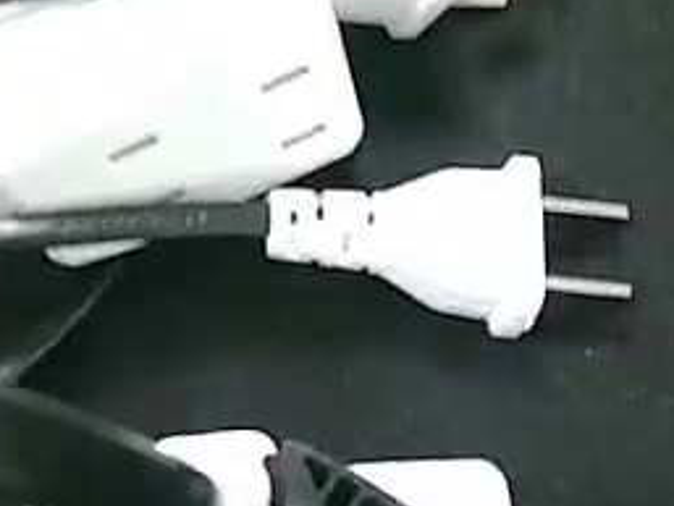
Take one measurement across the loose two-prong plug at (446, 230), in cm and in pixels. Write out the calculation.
Real span: about 2.1 cm
Edge pixels: (438, 172), (459, 317)
Span in the image = sqrt((459 - 438)^2 + (317 - 172)^2) = 147 px
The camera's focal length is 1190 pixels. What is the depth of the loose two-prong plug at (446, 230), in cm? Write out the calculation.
Depth = focal length * real span / span in the image = 1190 * 2.1 / 147 = 17.0 cm
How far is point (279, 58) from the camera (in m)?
0.153
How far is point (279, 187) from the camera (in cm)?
17.5
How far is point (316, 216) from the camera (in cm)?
16.1
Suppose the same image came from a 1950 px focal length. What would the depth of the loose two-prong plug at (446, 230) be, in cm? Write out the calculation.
Depth = focal length * real span / span in the image = 1950 * 2.1 / 147 = 27.9 cm
